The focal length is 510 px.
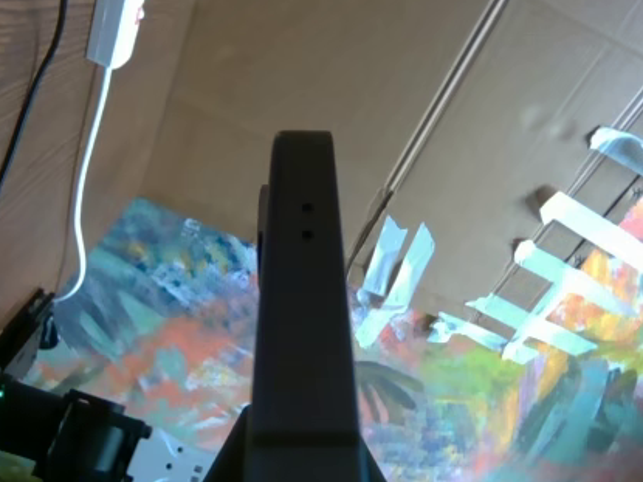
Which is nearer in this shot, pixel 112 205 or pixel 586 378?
pixel 112 205

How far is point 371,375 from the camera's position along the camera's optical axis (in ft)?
3.946

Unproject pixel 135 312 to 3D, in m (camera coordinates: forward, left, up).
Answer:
(1.095, 0.411, -0.158)

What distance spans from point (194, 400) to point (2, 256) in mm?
872

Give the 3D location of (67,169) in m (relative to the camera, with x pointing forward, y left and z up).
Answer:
(0.521, 0.268, 0.075)

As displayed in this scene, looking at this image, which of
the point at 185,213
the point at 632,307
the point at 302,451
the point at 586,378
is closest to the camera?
the point at 302,451

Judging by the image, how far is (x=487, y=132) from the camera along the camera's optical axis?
90.1 cm

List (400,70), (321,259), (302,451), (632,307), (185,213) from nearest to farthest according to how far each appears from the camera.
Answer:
(302,451) < (321,259) < (400,70) < (185,213) < (632,307)

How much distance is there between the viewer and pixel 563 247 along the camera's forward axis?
3.323 feet

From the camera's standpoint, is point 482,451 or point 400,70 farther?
point 482,451

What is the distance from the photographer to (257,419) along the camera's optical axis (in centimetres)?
7.1

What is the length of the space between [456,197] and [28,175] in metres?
0.736

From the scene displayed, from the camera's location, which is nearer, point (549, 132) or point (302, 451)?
point (302, 451)

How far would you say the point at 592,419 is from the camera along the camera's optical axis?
1259mm

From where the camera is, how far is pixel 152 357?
1157 millimetres

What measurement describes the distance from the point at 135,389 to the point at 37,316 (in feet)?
2.381

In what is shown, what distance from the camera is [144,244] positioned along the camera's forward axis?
39.90 inches

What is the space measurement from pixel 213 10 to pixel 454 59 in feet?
1.318

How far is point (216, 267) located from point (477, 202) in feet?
1.755

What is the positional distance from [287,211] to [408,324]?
1.061 metres

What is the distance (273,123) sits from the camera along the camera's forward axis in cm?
89.5

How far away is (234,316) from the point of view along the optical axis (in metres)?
1.098

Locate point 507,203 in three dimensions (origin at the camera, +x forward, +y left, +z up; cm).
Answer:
(96.9, -35.2, 7.0)
